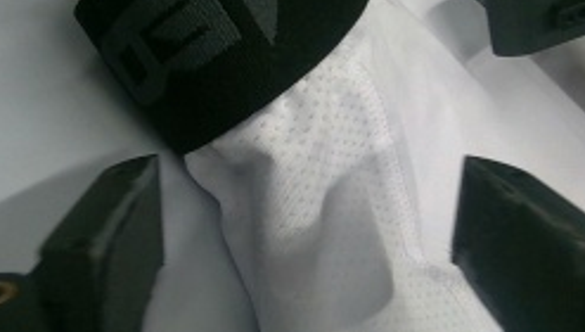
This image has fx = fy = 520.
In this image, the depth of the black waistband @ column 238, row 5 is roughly 9 cm.
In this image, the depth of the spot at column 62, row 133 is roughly 10 cm.
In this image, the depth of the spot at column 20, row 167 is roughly 10 cm.
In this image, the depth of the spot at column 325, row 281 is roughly 11 cm.
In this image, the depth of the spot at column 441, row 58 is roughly 19 cm.
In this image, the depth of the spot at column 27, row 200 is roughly 9 cm.
